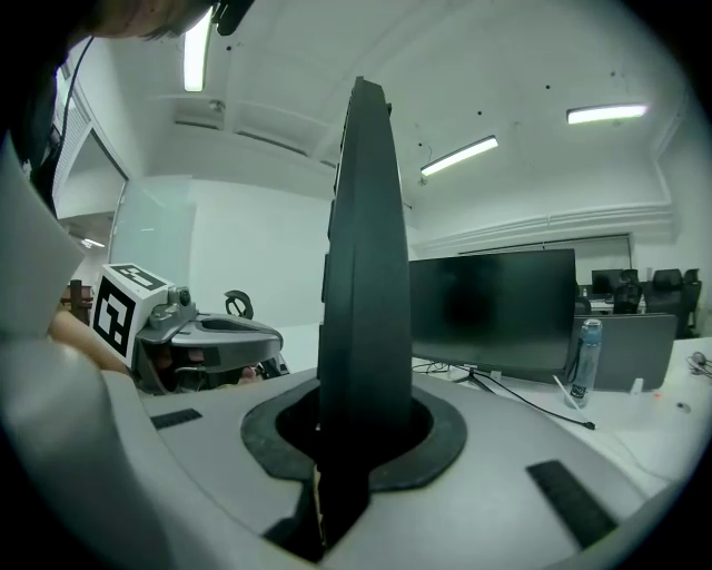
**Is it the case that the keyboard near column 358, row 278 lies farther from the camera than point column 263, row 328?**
Nope

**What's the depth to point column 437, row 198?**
3461 mm

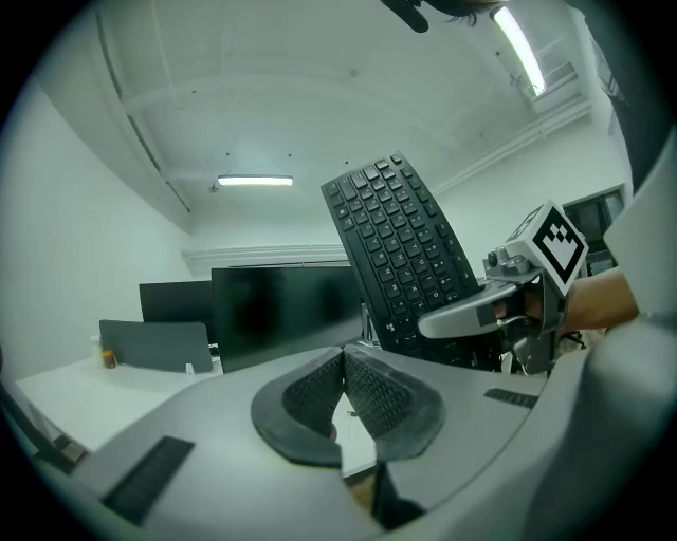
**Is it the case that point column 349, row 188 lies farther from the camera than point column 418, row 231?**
Yep

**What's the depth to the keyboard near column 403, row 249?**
173 mm

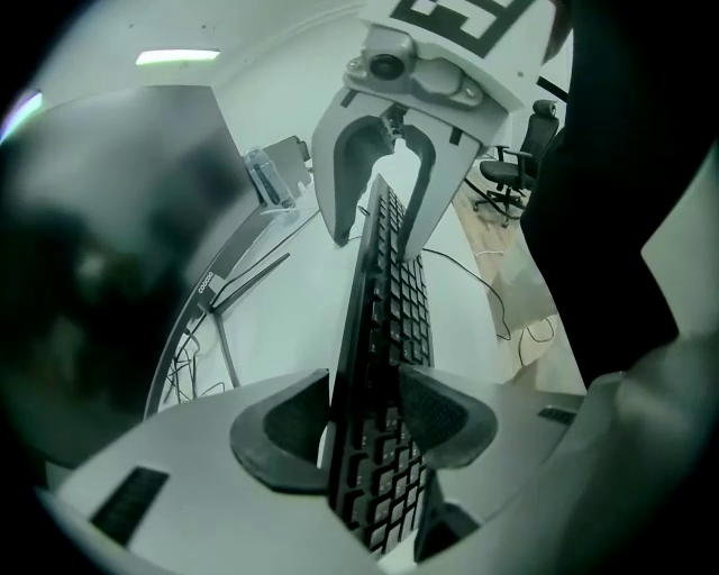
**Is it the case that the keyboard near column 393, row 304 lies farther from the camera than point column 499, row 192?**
Nope

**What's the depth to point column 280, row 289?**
327 mm

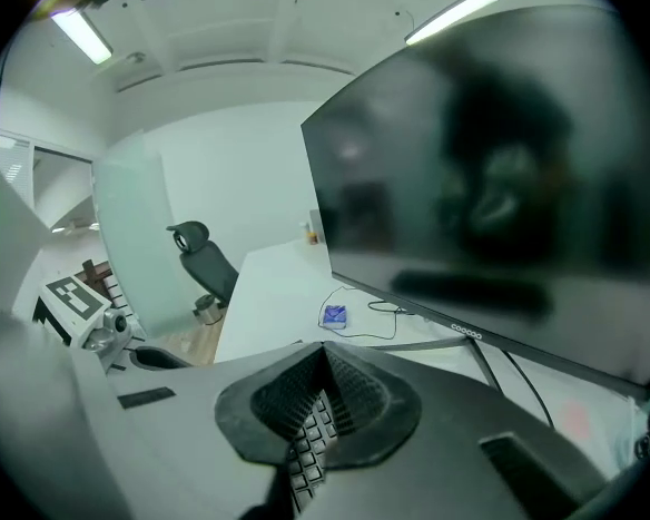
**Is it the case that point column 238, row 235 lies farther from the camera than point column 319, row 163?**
Yep

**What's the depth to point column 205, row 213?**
1669 mm

